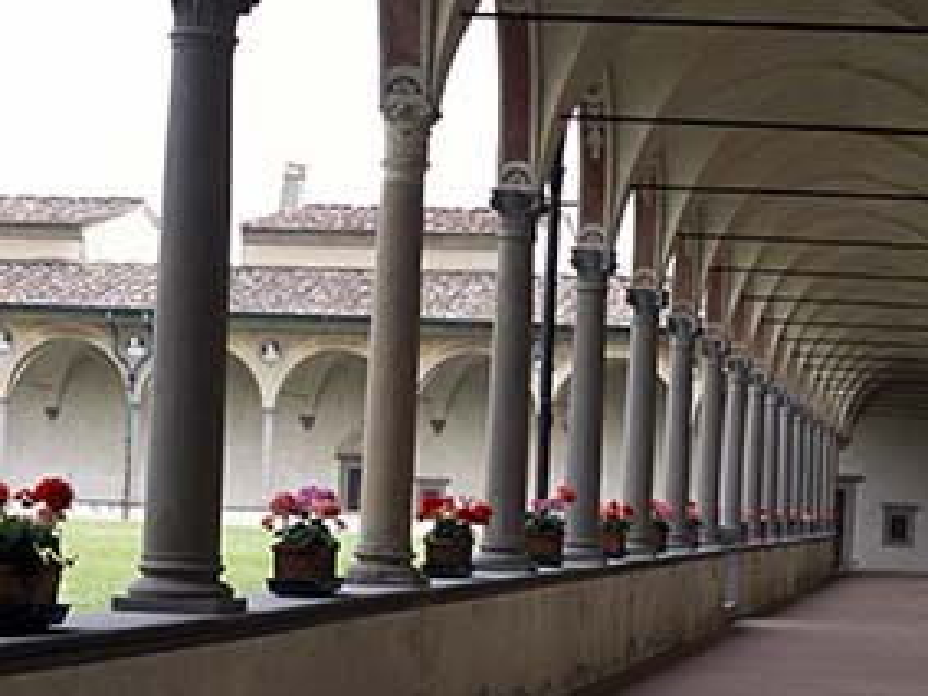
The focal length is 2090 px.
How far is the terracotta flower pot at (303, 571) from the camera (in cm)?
935.9
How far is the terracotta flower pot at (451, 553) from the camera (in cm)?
1239.1
